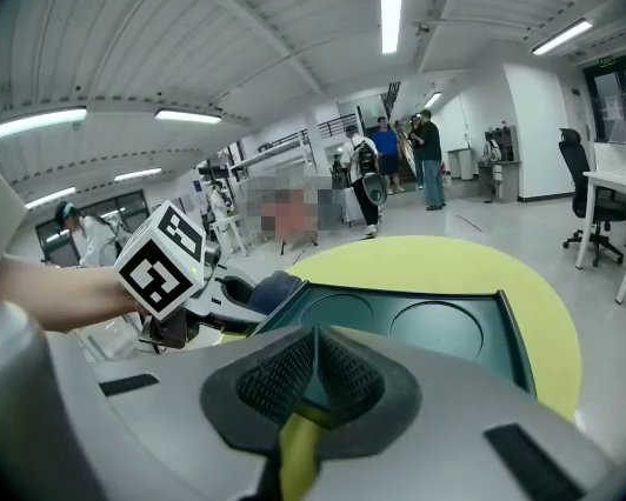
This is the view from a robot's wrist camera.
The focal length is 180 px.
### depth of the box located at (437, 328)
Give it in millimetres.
roughly 136 millimetres

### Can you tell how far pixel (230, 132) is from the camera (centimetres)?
roughly 380.8 centimetres

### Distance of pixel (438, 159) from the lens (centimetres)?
roughly 245.7 centimetres

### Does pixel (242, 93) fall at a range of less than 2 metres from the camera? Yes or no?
no

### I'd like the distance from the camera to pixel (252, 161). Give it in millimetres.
roughly 3750 millimetres

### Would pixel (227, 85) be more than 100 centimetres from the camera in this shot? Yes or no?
yes

